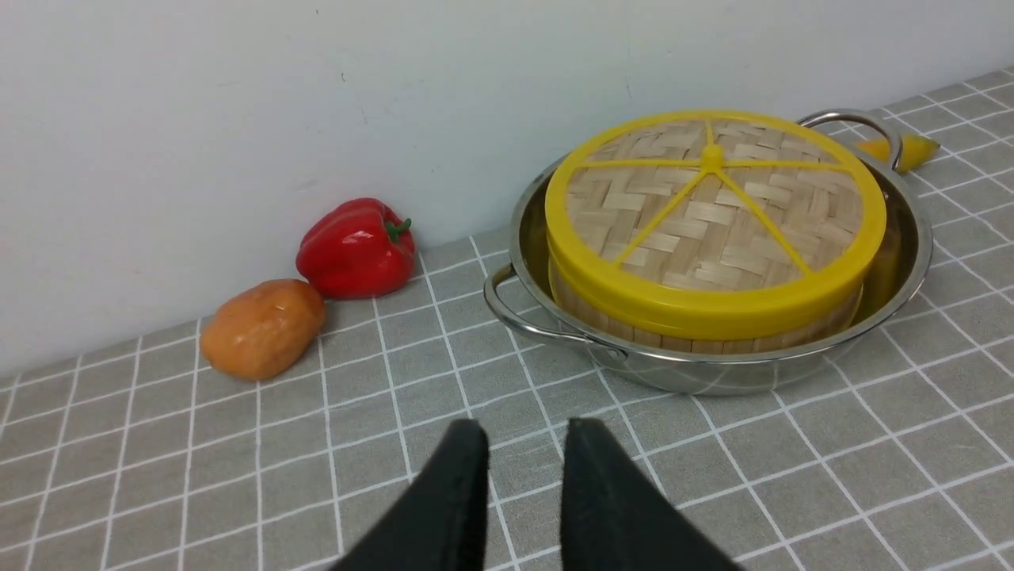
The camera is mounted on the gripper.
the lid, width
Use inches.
8.0 inches.
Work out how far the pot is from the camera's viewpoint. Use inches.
16.7 inches.
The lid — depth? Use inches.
17.5 inches.
